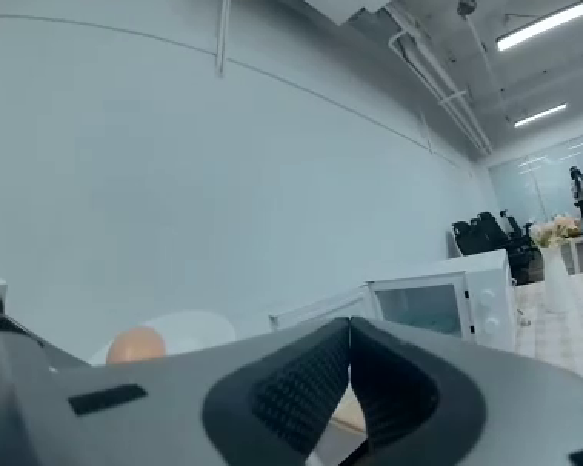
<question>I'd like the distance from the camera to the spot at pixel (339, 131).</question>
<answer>139.3 centimeters</answer>
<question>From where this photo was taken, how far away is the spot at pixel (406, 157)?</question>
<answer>192.9 centimeters</answer>
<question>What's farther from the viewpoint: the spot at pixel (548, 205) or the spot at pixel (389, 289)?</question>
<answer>the spot at pixel (548, 205)</answer>
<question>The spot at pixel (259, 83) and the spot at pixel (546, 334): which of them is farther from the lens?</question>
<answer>the spot at pixel (259, 83)</answer>
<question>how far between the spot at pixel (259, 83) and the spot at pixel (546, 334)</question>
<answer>155.3 centimeters</answer>
